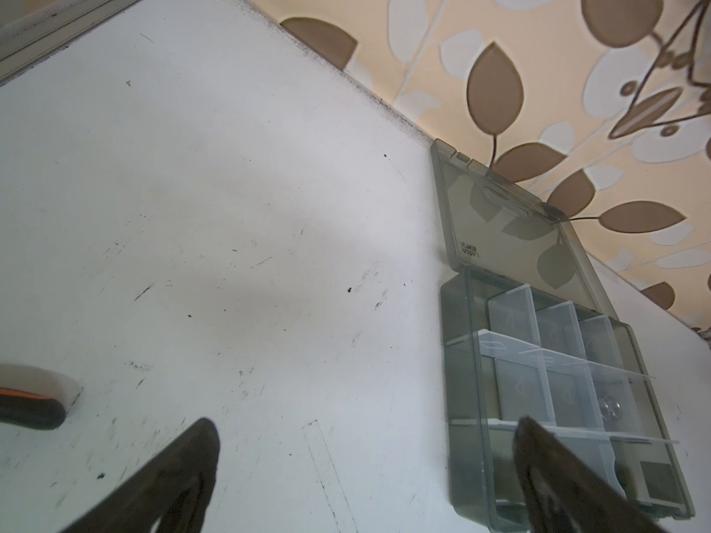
TCP to the orange-and-black handle along tool axis (m) = 0.039
the orange-and-black handle left or right of hand = left
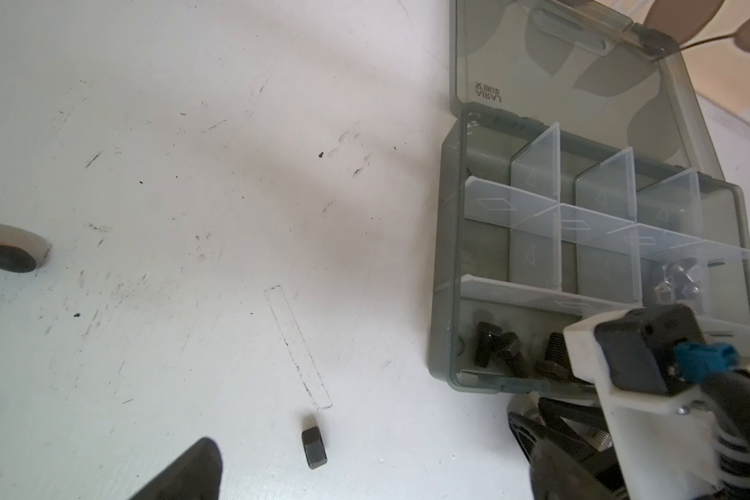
TCP to the translucent grey plastic organizer case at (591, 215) along tool axis (m) = 0.174
the translucent grey plastic organizer case left or right of hand = right
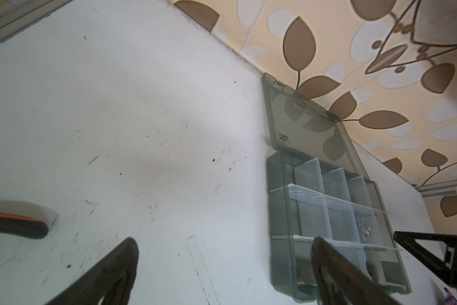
TCP to the orange-and-black handle along tool axis (m) = 0.042
the orange-and-black handle left or right of hand = left
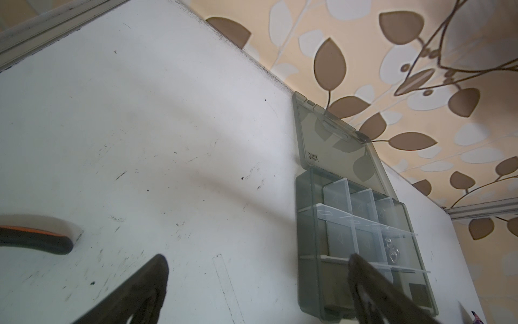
TCP to the orange-and-black handle along tool axis (m) = 0.044
the orange-and-black handle left or right of hand = left
